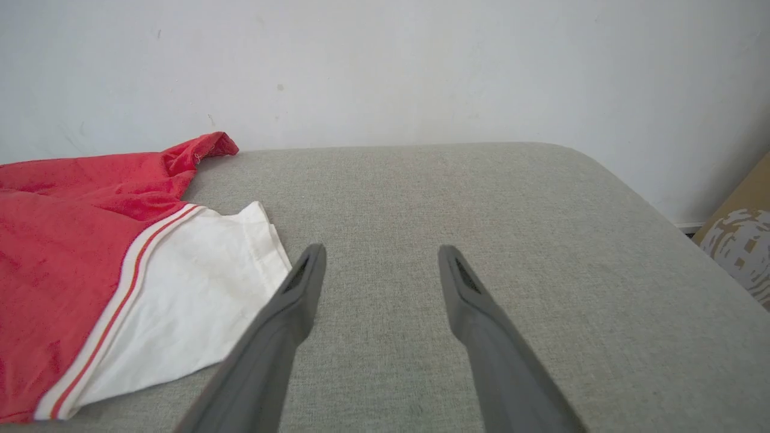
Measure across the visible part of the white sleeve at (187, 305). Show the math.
Actual span ≈ 16.2 cm
Opposite edges: (118, 395), (263, 207)
Span in pixels = √((263 − 118)² + (395 − 207)²) = 237 px
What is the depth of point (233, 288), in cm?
19.8
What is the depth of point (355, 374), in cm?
16.7
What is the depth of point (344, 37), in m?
0.410
